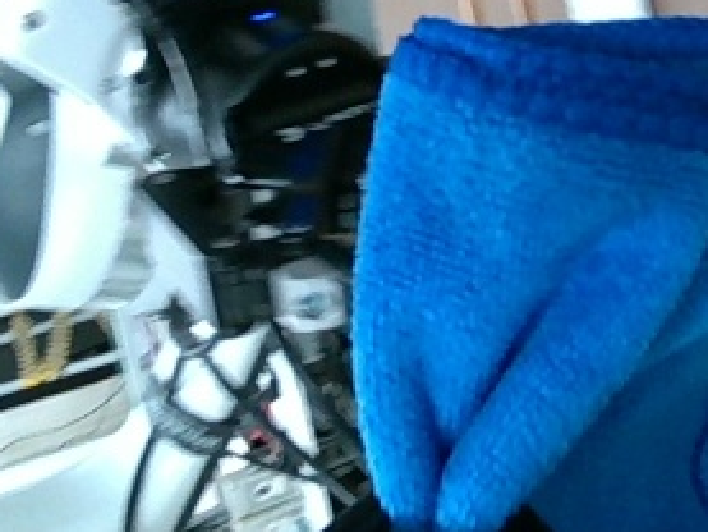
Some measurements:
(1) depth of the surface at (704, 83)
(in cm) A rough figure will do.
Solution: 12 cm
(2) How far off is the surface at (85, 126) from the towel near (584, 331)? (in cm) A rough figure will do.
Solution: 36 cm
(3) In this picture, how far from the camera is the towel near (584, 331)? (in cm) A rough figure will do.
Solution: 12 cm
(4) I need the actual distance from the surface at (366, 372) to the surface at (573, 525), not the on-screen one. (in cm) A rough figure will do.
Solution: 3 cm
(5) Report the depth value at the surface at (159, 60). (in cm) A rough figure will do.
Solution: 39 cm
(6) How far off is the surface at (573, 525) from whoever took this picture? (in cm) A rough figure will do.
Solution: 13 cm
